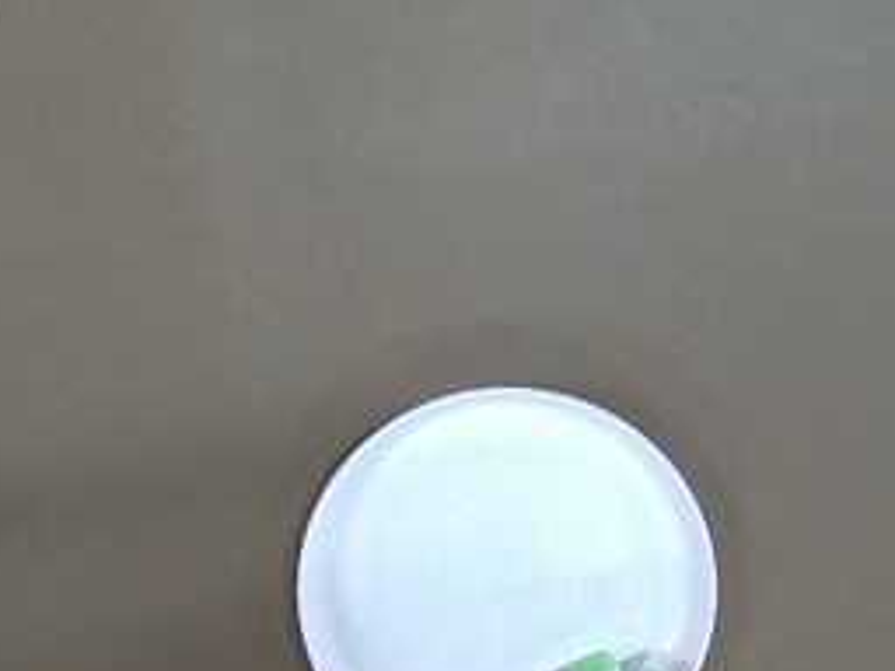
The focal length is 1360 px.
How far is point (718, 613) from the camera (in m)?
0.61
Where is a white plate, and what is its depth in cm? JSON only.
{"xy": [508, 532], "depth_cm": 60.5}
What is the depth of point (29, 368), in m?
0.61
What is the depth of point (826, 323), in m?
0.59
